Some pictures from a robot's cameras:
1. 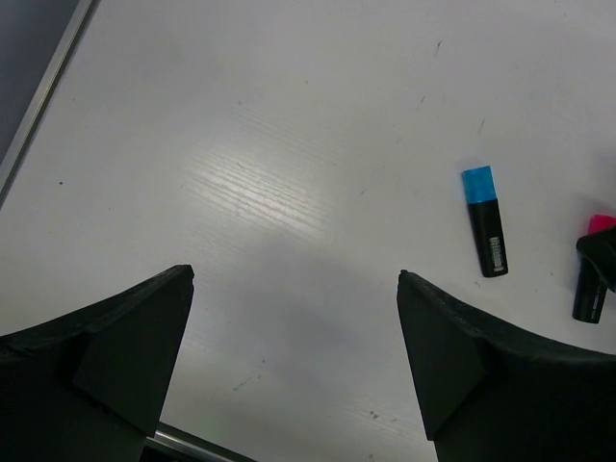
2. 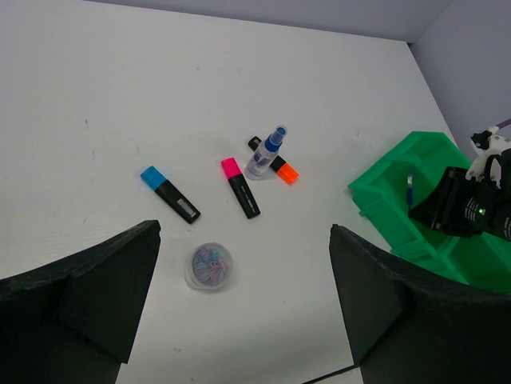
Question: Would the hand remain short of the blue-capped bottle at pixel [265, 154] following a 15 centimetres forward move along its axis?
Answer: Yes.

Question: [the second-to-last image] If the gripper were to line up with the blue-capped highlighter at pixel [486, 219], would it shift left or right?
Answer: Right.

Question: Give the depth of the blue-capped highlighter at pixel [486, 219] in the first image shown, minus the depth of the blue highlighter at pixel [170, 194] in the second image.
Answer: -11.1 centimetres.

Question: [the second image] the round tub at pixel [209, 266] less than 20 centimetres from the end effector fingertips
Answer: No.

